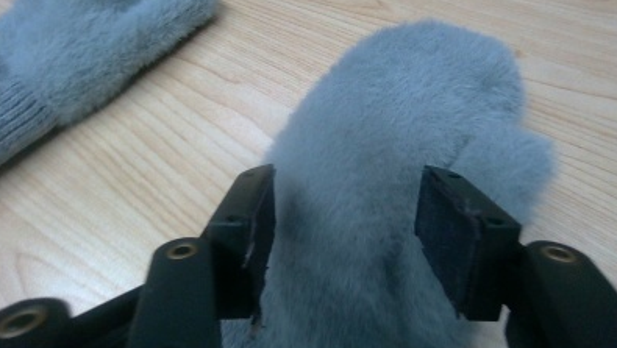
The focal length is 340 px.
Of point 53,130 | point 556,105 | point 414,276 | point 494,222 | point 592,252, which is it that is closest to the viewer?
point 494,222

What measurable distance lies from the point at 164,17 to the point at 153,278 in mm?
174

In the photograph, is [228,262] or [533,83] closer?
[228,262]

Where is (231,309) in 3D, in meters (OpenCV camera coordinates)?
(-0.017, 0.030, 0.074)

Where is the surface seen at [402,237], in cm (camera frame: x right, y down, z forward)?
(3.1, 2.1, 11.0)

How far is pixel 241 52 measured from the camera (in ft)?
0.650

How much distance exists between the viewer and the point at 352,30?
19.8 cm

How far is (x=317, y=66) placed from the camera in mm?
187

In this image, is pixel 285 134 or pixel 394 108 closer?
pixel 394 108

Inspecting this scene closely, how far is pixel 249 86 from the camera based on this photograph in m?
0.185

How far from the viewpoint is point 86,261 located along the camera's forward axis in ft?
0.479

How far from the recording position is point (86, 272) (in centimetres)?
14.4

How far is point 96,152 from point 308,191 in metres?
0.121

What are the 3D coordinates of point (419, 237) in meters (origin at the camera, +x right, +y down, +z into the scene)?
(0.033, 0.019, 0.100)

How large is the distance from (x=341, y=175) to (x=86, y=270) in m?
0.116

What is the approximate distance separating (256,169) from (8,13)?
19.0 centimetres

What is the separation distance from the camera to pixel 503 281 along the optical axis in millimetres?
69

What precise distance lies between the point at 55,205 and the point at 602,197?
0.795ft

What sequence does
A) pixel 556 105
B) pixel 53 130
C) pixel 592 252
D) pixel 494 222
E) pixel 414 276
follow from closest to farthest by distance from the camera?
1. pixel 494 222
2. pixel 414 276
3. pixel 592 252
4. pixel 556 105
5. pixel 53 130

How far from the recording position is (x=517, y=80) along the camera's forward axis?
0.152 meters

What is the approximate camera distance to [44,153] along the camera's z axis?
0.177m

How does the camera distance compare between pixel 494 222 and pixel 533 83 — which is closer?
pixel 494 222

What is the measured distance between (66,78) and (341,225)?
16.1 cm
